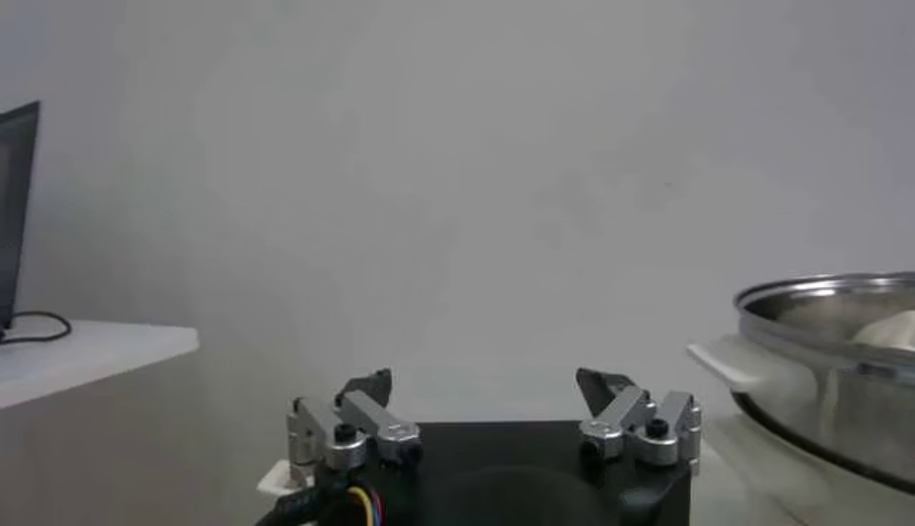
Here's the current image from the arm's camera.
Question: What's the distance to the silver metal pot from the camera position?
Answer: around 24.3cm

